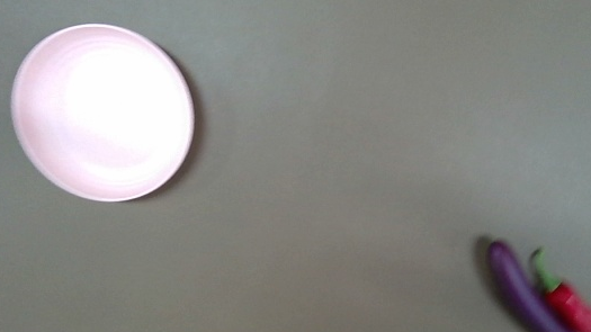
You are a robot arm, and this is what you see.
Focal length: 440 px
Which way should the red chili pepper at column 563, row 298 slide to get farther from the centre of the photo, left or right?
Right.
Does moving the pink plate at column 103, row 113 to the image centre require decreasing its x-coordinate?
No.
